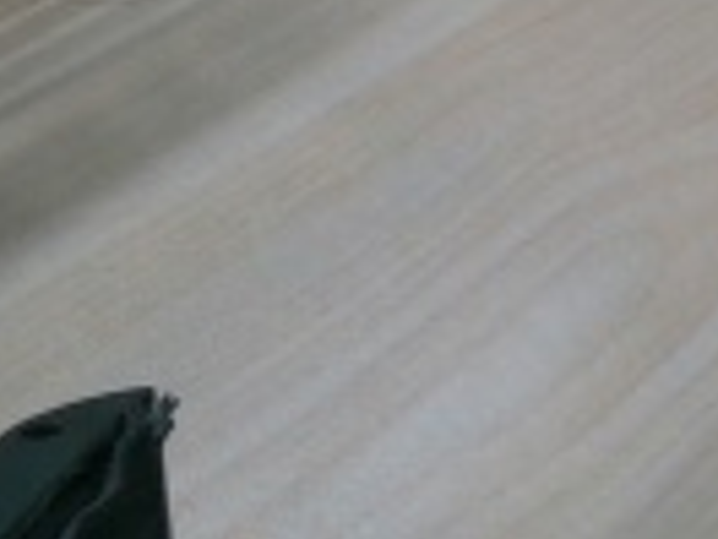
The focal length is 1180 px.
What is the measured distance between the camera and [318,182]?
0.168 metres

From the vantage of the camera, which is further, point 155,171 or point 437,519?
point 155,171

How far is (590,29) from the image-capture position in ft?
0.629

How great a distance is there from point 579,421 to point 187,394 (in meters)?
0.048

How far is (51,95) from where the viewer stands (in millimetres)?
174

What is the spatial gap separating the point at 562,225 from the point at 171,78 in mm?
60

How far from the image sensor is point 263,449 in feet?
0.468

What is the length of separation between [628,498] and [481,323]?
3.0 cm

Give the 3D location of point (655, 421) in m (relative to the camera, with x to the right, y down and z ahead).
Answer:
(0.038, 0.020, 0.148)

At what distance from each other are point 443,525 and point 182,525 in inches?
1.17

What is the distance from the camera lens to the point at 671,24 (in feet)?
0.637

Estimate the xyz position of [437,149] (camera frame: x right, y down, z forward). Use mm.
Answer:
(12, -17, 174)

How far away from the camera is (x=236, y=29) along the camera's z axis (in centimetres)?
18.5

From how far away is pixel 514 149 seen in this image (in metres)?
0.175

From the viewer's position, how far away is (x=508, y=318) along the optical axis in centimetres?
15.6

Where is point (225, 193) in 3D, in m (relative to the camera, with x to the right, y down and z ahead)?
(-0.017, -0.010, 0.166)

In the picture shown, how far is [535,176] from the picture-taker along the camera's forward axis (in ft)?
0.563

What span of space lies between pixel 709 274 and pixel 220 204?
0.224 ft

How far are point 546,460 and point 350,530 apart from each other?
2.6 cm
